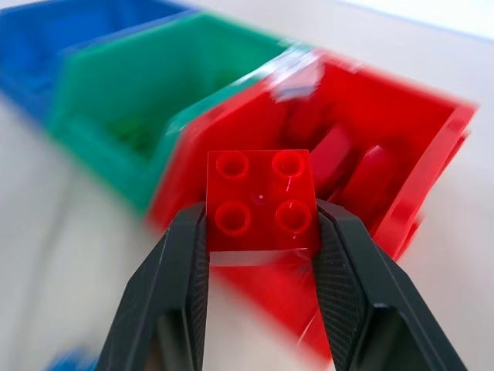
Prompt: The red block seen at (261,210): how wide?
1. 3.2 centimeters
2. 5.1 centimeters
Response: 1. 3.2 centimeters

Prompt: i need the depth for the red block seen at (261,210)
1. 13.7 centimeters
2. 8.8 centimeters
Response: 2. 8.8 centimeters

